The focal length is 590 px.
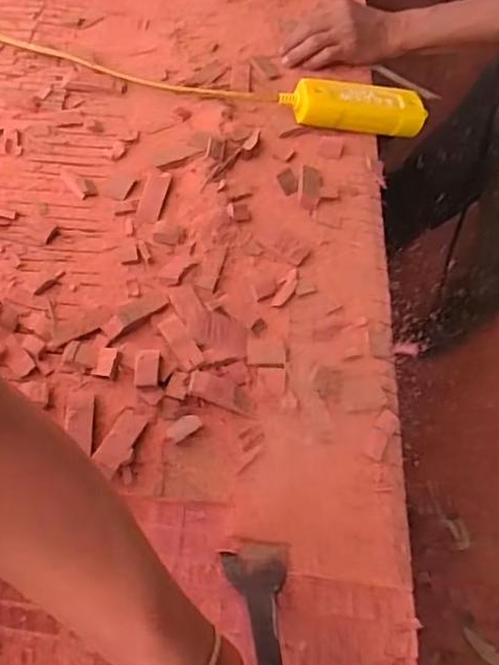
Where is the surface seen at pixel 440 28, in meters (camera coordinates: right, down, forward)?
(0.248, -0.411, 0.843)

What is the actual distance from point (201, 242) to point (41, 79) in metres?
0.35

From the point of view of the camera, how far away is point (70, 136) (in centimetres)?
69.8

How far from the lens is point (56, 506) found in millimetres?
280

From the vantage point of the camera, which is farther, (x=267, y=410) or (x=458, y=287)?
(x=458, y=287)

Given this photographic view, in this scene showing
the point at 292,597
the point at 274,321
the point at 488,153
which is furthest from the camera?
the point at 488,153

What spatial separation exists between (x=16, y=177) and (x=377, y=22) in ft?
1.78

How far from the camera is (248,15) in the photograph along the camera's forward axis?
35.80 inches

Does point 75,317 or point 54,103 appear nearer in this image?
point 75,317

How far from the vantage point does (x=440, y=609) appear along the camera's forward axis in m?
1.42

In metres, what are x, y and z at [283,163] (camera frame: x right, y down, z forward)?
(0.035, -0.203, 0.720)

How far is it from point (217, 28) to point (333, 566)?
0.75m

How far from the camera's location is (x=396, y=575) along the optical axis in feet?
1.65

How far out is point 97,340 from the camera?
54.7 centimetres

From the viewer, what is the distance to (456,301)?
1.67 metres

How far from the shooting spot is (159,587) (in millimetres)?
305

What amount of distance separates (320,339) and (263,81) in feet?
1.39

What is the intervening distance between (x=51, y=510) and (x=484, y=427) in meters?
1.59

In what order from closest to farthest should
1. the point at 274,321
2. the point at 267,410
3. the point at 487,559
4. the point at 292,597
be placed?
1. the point at 292,597
2. the point at 267,410
3. the point at 274,321
4. the point at 487,559

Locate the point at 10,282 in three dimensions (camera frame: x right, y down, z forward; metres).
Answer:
(-0.246, -0.052, 0.572)

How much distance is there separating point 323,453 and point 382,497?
5.8 centimetres

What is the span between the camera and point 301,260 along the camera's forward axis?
0.65 meters

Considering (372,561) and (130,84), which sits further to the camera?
(130,84)
